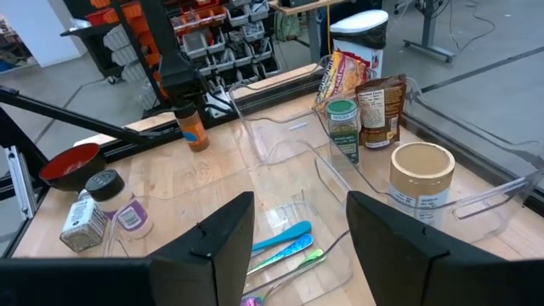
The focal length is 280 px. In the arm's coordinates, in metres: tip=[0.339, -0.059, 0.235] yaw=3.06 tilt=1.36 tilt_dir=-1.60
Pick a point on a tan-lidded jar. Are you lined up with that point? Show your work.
Tan-lidded jar: pixel (420, 178)
Going straight down, the gripper lands: below the image
Offset right in the image ≈ 0.108 m
Offset up in the image ≈ 0.127 m
Image right, in the arm's axes = (cos(yaw), sin(yaw)) = (cos(3.06), sin(3.06)) = (-0.997, 0.082)
Image up, in the arm's axes = (-sin(yaw), cos(yaw)) = (-0.082, -0.997)
Move = offset right · image right + offset up · image up = 0.108 · (-0.997, 0.082) + 0.127 · (-0.082, -0.997) = (-0.118, -0.118) m
Goal = tip + move = (0.339, -0.059) + (-0.118, -0.118) = (0.221, -0.177) m
Distance to move = √((-0.118)² + (-0.118)²) = 0.167 m
Lined up (within 0.02 m)? 0.167 ≥ 0.02, so no
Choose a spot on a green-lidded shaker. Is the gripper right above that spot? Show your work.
Green-lidded shaker: pixel (343, 127)
Going straight down, the gripper lands: below the image
Offset right in the image ≈ 0.065 m
Offset up in the image ≈ 0.279 m
Image right, in the arm's axes = (cos(yaw), sin(yaw)) = (cos(3.06), sin(3.06)) = (-0.997, 0.082)
Image up, in the arm's axes = (-sin(yaw), cos(yaw)) = (-0.082, -0.997)
Move = offset right · image right + offset up · image up = 0.065 · (-0.997, 0.082) + 0.279 · (-0.082, -0.997) = (-0.088, -0.273) m
Goal = tip + move = (0.339, -0.059) + (-0.088, -0.273) = (0.251, -0.332) m
Distance to move = √((-0.088)² + (-0.273)²) = 0.287 m
Lined up (within 0.02 m)? 0.287 ≥ 0.02, so no
